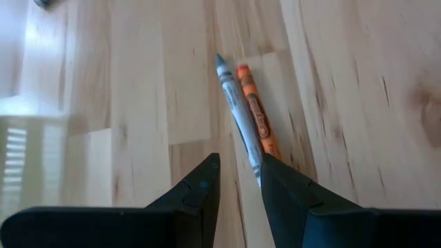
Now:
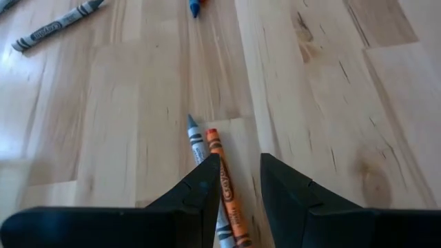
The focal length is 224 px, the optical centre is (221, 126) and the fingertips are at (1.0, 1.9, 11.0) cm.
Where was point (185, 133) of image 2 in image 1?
[214, 74]
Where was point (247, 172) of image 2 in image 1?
[283, 109]
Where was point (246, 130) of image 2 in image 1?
[280, 65]
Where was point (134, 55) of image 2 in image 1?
out of view
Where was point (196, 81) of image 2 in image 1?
[221, 17]
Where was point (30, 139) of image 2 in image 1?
[64, 94]
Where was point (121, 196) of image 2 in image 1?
[154, 141]
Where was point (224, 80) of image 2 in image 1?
[253, 13]
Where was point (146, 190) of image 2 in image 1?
[179, 132]
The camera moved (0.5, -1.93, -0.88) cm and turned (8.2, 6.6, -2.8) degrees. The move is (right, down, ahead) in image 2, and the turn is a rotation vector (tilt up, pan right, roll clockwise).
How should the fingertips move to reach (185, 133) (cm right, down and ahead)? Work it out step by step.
Same point in image 1: (214, 74)
Lens distortion: small
With the camera's turn undone = (214, 74) rotated by (-8.2, -6.6, 2.8) degrees = (190, 106)
Disparity in y = 106 − 133 = -27 px
Pixels from centre = 106 − 126 = -20 px
Depth = (focal length × move down − pixels from centre × move ahead) / disparity = (224 × (-1.93) − (-20) × (-0.88)) / (-27) = (-432.32 − 17.6) / (-27) = -449.92 / (-27) = 16.7 cm
Right of the camera = (x − centre x) × depth / focal length = (185 − 221) × 16.7 / 224 = -2.7 cm
Down from the camera = (y − centre y) × depth / focal length = (133 − 126) × 16.7 / 224 = 0.5 cm
From the fingertips = (right, down, depth) − fingertips = (-2.7, 0.5, 16.7) − (1.0, 1.9, 11.0) = (-3.7, -1.4, 5.7) cm
Would the fingertips close on that exact spot? no
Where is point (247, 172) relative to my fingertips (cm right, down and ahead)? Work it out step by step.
Same point in image 1: (283, 109)
Lens distortion: small
With the camera's turn undone = (283, 109) rotated by (-8.2, -6.6, 2.8) degrees = (256, 144)
Disparity in y = 144 − 172 = -28 px
Pixels from centre = 144 − 126 = 18 px
Depth = (focal length × move down − pixels from centre × move ahead) / disparity = (224 × (-1.93) − 18 × (-0.88)) / (-28) = (-432.32 − (-15.84)) / (-28) = -416.48 / (-28) = 14.9 cm
Right of the camera = (x − centre x) × depth / focal length = (247 − 221) × 14.9 / 224 = 1.7 cm
Down from the camera = (y − centre y) × depth / focal length = (172 − 126) × 14.9 / 224 = 3.1 cm
From the fingertips = (right, down, depth) − fingertips = (1.7, 3.1, 14.9) − (1.0, 1.9, 11.0) = (0.7, 1.2, 3.9) cm
Would the fingertips close on that exact spot? no
